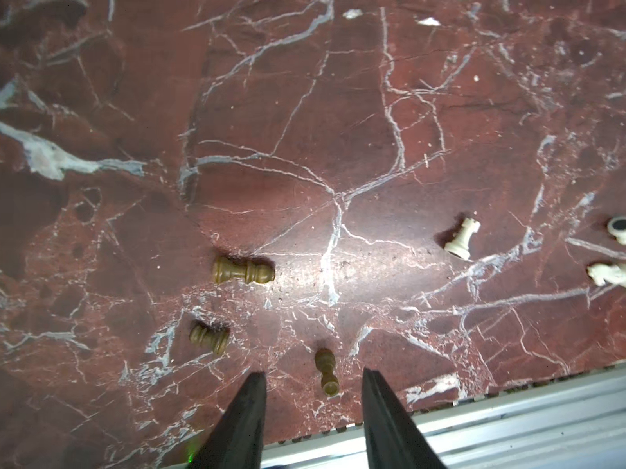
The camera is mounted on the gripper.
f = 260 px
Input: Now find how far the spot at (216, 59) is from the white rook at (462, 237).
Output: Just about 202 mm.
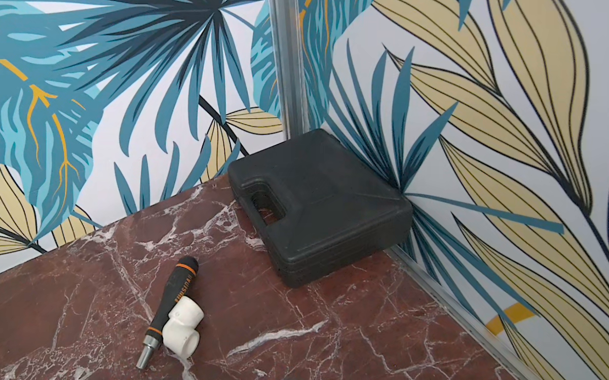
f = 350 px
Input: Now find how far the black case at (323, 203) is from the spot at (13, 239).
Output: Just about 541 mm.
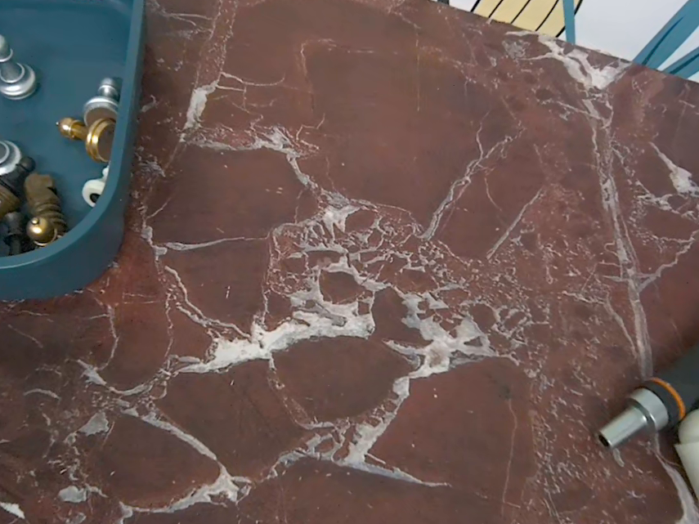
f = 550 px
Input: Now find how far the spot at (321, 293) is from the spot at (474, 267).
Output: Just about 99 mm.
